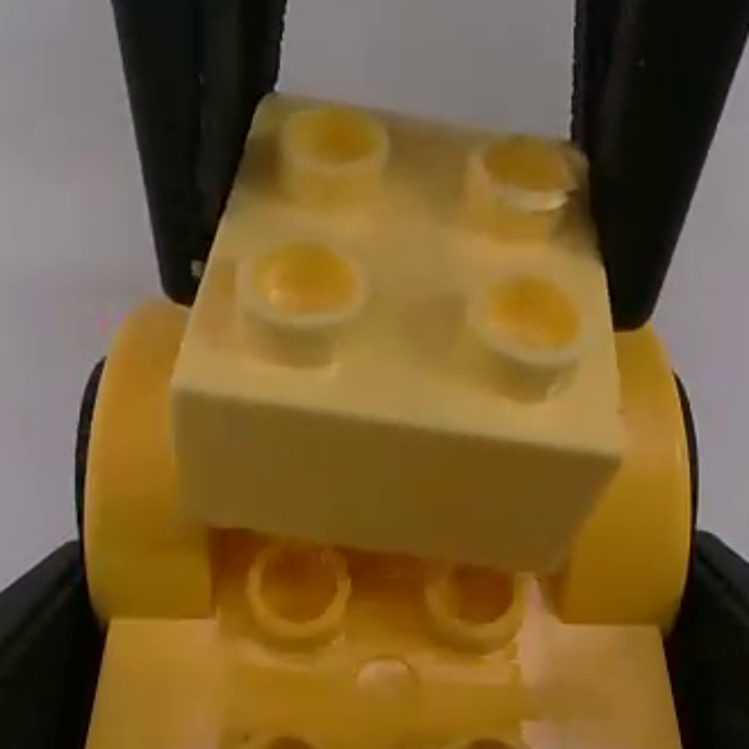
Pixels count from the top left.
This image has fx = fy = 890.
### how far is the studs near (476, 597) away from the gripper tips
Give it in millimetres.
Approximately 19 millimetres

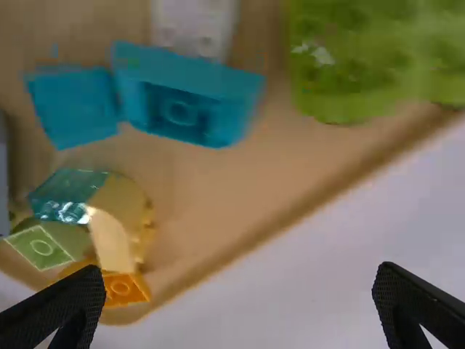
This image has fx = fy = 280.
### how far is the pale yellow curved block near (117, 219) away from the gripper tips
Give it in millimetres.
Approximately 82 millimetres

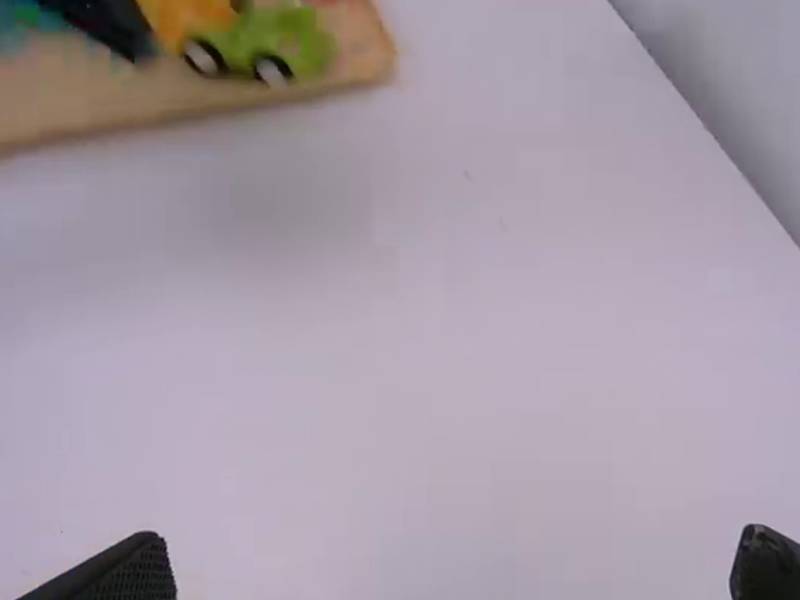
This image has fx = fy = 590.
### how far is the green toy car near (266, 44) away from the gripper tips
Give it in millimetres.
Approximately 382 millimetres

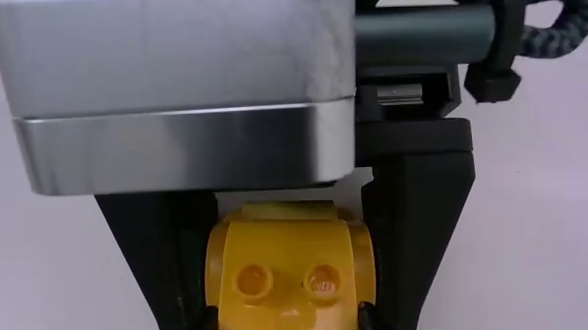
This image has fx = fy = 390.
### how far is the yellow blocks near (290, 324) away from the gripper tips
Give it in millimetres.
Approximately 12 millimetres

